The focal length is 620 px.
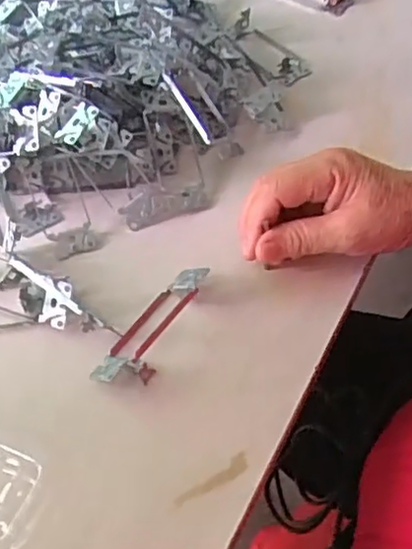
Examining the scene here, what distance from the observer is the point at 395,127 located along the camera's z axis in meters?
0.543

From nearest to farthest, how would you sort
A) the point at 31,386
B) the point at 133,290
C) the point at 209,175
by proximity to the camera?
the point at 31,386
the point at 133,290
the point at 209,175

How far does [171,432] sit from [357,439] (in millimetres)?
284

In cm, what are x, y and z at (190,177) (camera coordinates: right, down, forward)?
(-1.3, -7.8, 50.8)

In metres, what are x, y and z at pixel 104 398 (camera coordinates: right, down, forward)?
(-0.066, 0.081, 0.403)

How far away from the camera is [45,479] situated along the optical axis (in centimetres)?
37.4

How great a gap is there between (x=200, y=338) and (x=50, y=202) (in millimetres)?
174

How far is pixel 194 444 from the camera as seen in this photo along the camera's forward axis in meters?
0.385

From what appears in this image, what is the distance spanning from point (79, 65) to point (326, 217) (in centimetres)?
25.7

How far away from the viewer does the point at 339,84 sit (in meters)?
0.574

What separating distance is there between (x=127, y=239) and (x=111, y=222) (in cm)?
1.9

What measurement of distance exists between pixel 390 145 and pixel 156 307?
259 millimetres

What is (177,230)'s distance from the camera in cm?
48.4

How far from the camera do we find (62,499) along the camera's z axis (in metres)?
0.368

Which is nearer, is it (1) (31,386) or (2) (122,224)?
(1) (31,386)

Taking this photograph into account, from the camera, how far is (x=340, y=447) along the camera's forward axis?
60.8cm

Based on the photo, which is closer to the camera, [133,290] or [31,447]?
[31,447]

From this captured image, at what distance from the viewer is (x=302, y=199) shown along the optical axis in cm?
42.2

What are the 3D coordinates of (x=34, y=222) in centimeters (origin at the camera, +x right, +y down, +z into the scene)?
(-13.5, -4.1, 48.7)

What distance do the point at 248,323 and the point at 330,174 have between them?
0.377 ft

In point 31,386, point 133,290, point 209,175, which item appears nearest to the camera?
point 31,386

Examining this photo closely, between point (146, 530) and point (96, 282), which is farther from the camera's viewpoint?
point (96, 282)

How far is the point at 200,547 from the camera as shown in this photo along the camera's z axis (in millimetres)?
348
